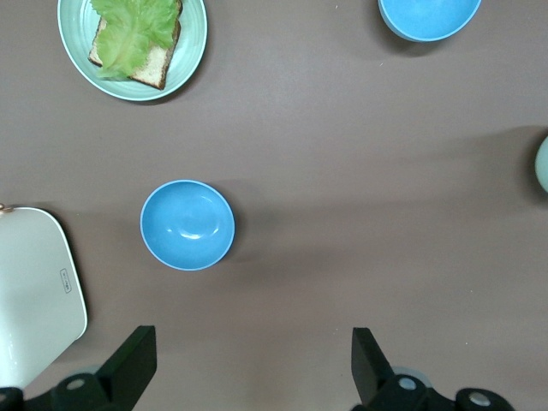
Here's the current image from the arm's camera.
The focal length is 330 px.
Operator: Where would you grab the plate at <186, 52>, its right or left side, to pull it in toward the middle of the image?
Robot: right
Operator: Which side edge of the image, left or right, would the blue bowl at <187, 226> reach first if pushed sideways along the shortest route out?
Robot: left
